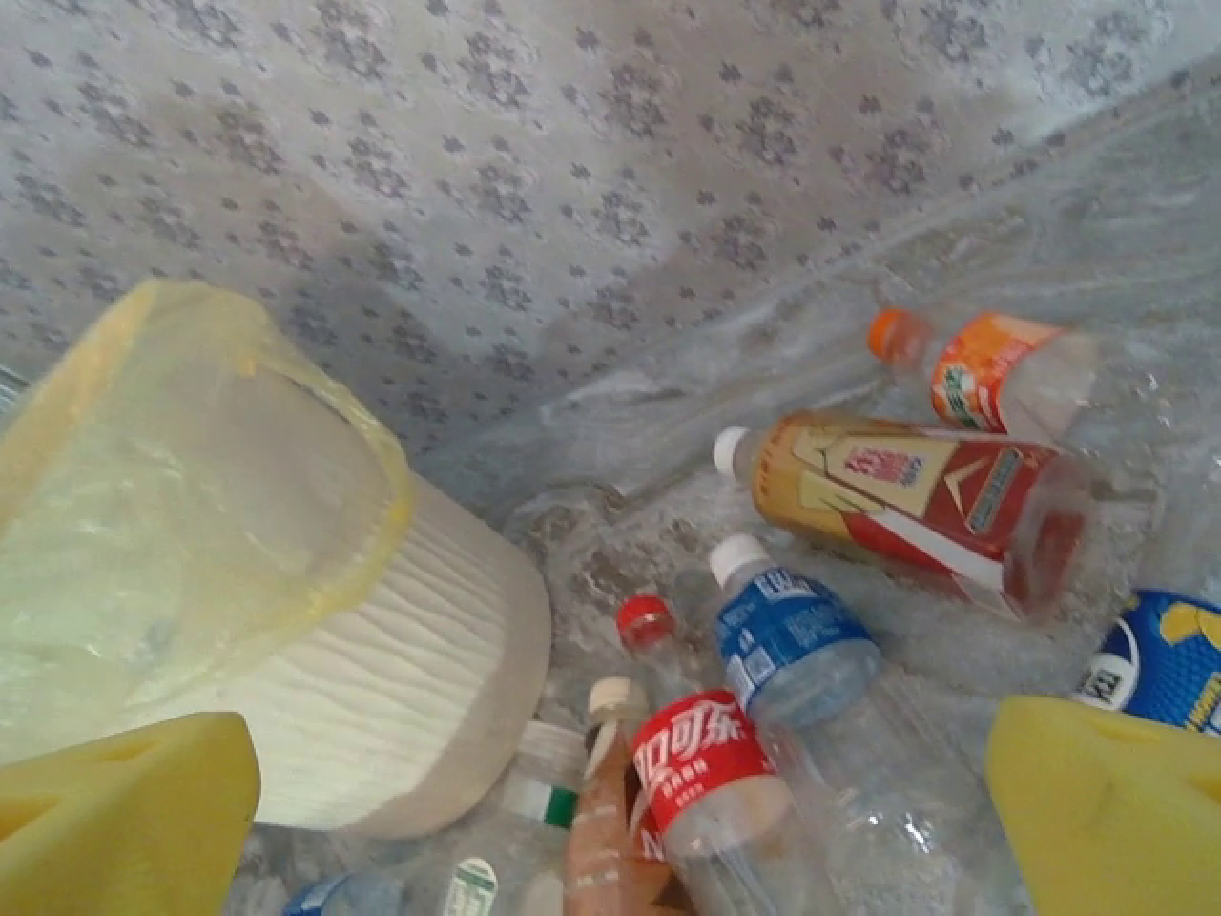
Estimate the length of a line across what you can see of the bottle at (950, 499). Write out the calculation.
True size ≈ 14.2 cm
Opposite edges: (772, 429), (1075, 549)
Apparent size = √((1075 − 772)² + (549 − 429)²) = 326 px
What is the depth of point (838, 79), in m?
0.43
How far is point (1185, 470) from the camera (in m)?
0.31
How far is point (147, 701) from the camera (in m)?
0.28
